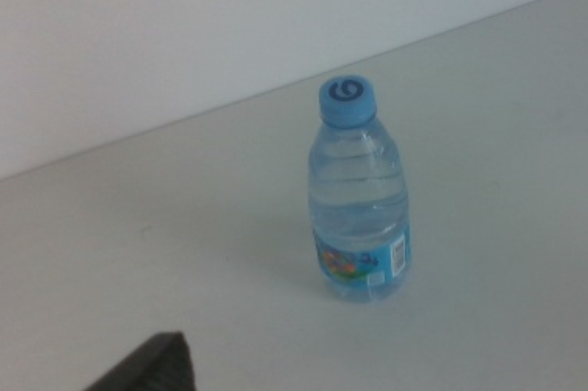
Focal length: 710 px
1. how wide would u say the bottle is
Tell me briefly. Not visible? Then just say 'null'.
The estimated width of the bottle is 2.3 inches.
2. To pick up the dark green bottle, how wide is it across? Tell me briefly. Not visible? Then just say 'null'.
null
